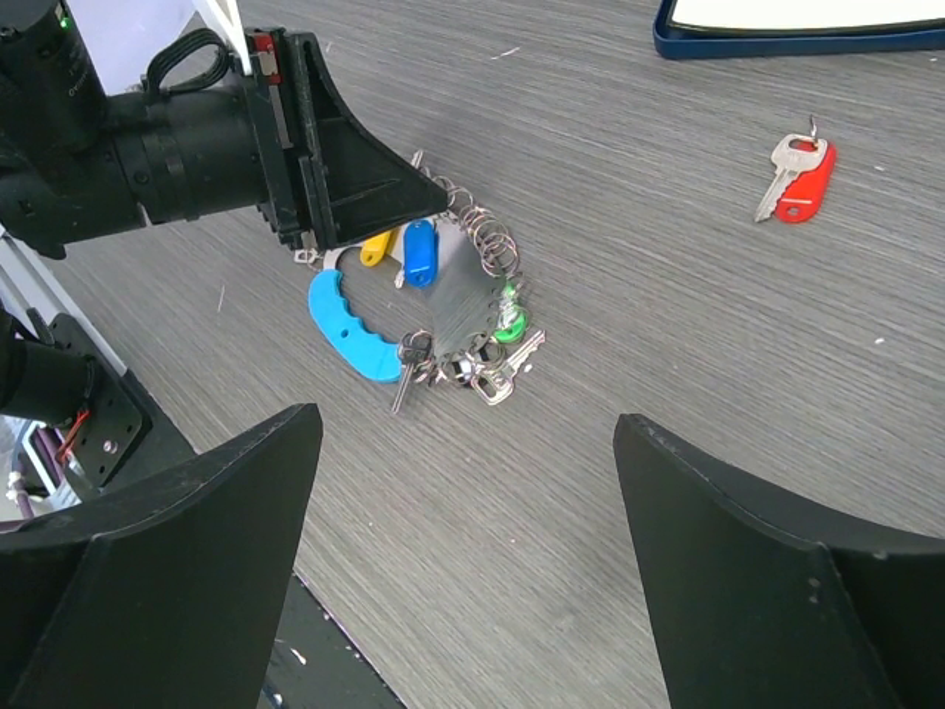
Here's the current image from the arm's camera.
how far forward along the approach axis is the small red-headed key relative to the finger tips
a: 0.09 m b: 0.33 m c: 0.17 m
c
The gripper tips — how far from the dark blue tray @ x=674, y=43?
a: 0.16 m b: 0.30 m
b
